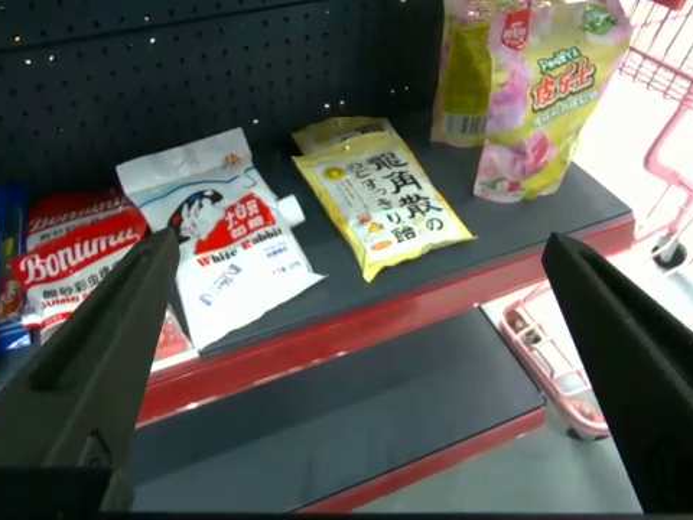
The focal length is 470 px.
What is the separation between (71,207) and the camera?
52.1 centimetres

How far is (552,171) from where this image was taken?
1.796 feet

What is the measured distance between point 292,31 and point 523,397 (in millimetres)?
671

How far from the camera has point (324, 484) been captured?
70.5 centimetres

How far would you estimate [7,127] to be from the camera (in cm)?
47.8

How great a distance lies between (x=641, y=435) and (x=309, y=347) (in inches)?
14.86

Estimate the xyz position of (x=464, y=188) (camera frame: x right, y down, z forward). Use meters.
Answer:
(0.140, -0.085, 0.578)

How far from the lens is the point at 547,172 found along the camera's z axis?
1.788 feet

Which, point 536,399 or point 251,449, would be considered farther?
point 536,399

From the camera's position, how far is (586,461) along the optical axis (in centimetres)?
84.1

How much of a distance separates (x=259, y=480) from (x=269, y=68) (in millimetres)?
577

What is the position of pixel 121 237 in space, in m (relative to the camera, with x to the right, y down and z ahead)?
(-0.208, -0.020, 0.428)

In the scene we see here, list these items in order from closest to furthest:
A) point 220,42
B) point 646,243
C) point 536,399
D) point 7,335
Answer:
point 7,335 < point 220,42 < point 536,399 < point 646,243

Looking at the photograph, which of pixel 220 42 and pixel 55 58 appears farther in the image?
pixel 220 42

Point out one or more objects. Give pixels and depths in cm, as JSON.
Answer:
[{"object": "snack bags", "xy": [221, 239], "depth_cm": 45.4}]

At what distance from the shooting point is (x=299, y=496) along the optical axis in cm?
69.2

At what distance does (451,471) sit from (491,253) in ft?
1.569

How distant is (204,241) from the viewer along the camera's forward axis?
447mm
